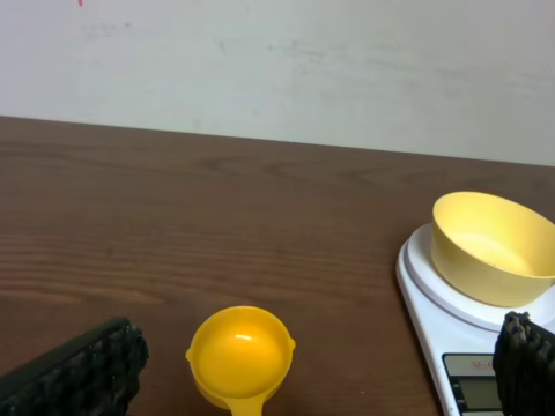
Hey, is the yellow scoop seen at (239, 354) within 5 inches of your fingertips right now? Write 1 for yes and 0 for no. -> 0
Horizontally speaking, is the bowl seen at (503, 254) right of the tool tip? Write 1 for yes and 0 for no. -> 1
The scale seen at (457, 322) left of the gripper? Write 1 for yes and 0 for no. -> 0
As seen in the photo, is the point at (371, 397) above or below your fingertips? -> below
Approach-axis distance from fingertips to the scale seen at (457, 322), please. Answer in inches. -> around 6.1 inches
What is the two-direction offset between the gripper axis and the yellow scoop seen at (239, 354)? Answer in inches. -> left by 2.3 inches, down by 5.2 inches
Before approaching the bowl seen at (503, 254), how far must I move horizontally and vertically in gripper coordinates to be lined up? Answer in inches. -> right by 6.7 inches, down by 4.8 inches
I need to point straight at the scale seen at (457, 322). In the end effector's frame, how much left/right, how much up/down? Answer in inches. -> right by 4.2 inches, down by 5.5 inches
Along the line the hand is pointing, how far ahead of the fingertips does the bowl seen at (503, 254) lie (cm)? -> around 22.8 centimetres
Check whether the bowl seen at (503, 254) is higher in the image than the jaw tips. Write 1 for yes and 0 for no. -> 1
